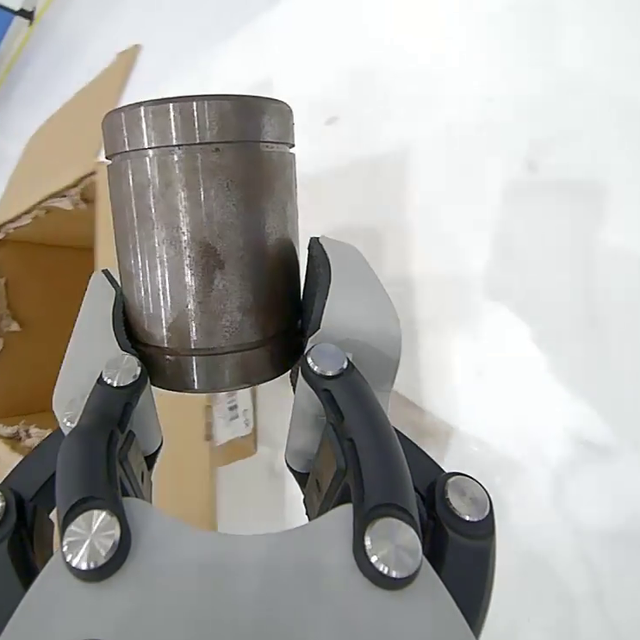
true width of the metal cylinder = 4.7 centimeters
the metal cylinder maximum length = 7.1 centimeters
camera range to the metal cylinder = 9.8 centimeters
